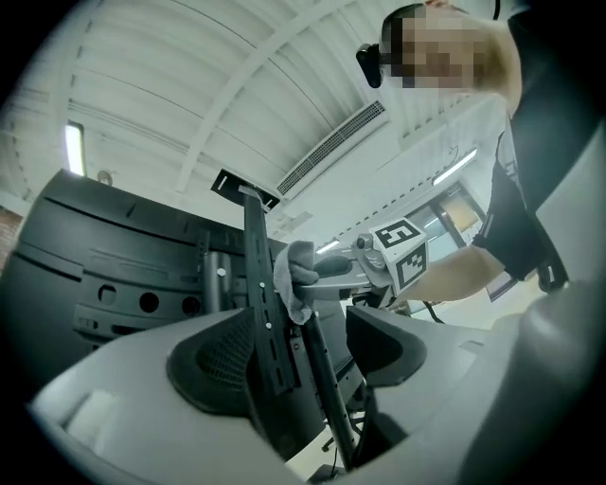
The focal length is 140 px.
Operator: What's the range from the camera to pixel (237,340)? Measure in centimeters. A rough figure will do.
Robot: 7 centimetres.
Operator: Compute the norm of the vector from pixel (311,361) to pixel (237,340). Measure in centimeters. A rough figure will do.
Robot: 31 centimetres.
Operator: What's nearer the camera in this picture, pixel (247,172) or pixel (311,361)?
Robot: Pixel (311,361).
Operator: Along the camera's optical axis, how much farther is pixel (218,132) than pixel (214,276)? Measure in centimeters. A rough figure will do.
Robot: 83 centimetres.
Operator: How far is pixel (316,264) from where the picture was taken? Measure in centimeters. A rough figure will do.
Robot: 23 centimetres.
